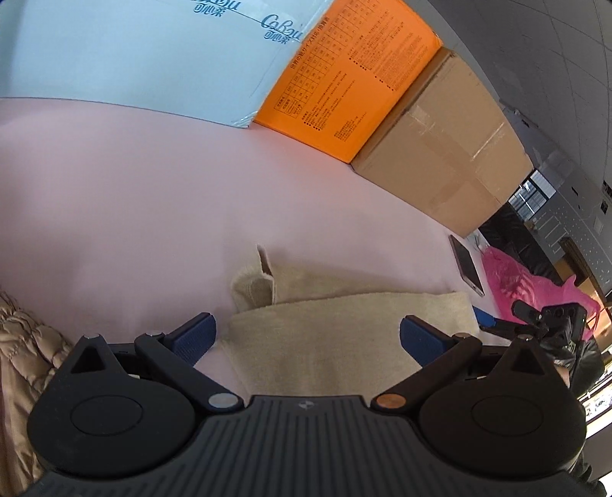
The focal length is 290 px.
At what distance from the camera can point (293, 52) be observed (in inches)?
11.19

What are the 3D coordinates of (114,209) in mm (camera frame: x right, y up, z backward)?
(-128, 27, -159)

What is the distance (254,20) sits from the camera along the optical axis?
9.04 inches

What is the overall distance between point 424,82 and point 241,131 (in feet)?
0.97

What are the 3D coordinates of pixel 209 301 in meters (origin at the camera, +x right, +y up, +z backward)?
(-0.057, -0.030, -0.161)

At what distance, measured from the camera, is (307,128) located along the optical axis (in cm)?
42.1

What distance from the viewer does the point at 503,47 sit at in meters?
2.39

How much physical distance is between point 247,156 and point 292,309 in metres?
0.20

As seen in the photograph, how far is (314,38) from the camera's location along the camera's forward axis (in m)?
0.31

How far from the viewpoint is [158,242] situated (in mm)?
166

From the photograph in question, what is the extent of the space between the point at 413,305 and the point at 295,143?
0.29 m

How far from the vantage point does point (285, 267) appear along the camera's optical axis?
212 millimetres

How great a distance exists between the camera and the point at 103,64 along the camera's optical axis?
0.19m

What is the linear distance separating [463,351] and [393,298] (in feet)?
0.59

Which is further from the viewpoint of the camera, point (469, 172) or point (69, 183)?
point (469, 172)

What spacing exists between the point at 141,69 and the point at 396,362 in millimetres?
367

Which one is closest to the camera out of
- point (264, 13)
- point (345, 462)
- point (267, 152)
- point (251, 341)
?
point (345, 462)

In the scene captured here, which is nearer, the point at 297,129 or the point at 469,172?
the point at 297,129

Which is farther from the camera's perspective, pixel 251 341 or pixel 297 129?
pixel 297 129

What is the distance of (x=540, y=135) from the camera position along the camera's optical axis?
380.9cm

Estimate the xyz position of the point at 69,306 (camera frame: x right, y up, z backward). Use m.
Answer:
(-0.119, -0.028, -0.105)

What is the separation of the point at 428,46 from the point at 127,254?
484 millimetres

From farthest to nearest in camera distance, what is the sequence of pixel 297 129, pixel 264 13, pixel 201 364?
pixel 297 129
pixel 264 13
pixel 201 364
